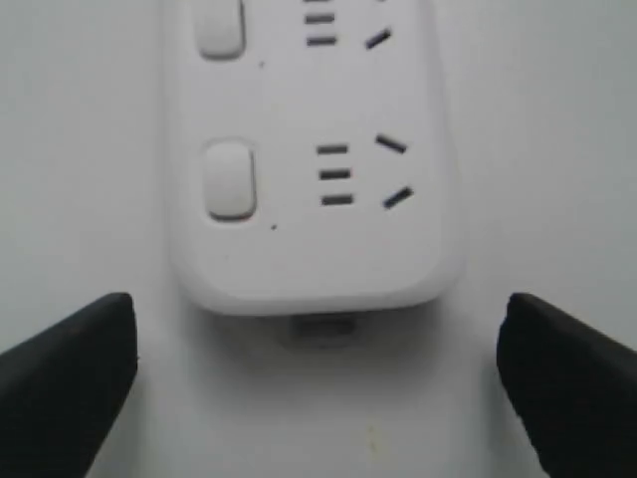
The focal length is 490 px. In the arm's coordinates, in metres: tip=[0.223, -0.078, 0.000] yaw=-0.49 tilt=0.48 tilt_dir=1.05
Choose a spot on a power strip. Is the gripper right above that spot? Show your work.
Power strip: at (313, 174)
Where the gripper would land: (322, 340)
Offset right in the image ≈ -0.002 m
Offset up in the image ≈ 0.038 m
Image right, in the arm's axes = (cos(yaw), sin(yaw)) = (cos(-0.49), sin(-0.49)) = (0.882, -0.471)
Image up, in the arm's axes = (-sin(yaw), cos(yaw)) = (0.471, 0.882)
Move = offset right × image right + offset up × image up = -0.002 × (0.882, -0.471) + 0.038 × (0.471, 0.882) = (0.016, 0.034) m
Goal = tip + move = (0.223, -0.078) + (0.016, 0.034) = (0.239, -0.044) m
Distance to move = √(0.016² + 0.034²) = 0.038 m
Lined up (within 0.02 m)? 0.038 ≥ 0.02, so no
